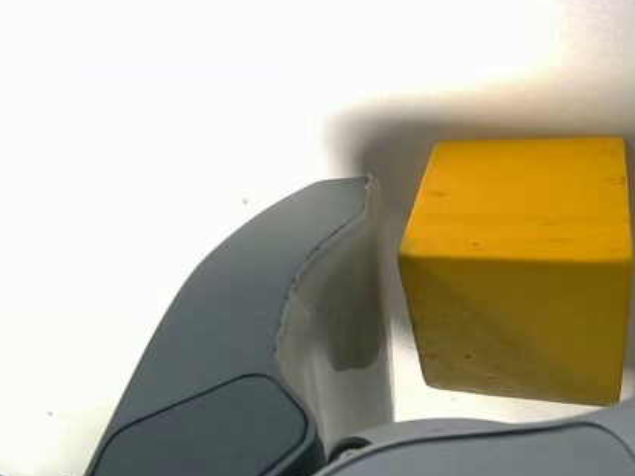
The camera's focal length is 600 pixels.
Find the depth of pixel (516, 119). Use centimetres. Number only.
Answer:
12.6
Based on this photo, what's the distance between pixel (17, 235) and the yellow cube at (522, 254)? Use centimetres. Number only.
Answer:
18.4
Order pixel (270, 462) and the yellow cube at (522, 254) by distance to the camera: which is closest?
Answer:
pixel (270, 462)
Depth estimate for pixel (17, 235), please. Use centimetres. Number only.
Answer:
21.9
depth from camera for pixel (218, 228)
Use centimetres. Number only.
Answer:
18.1
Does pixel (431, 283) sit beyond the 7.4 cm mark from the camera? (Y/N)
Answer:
Y
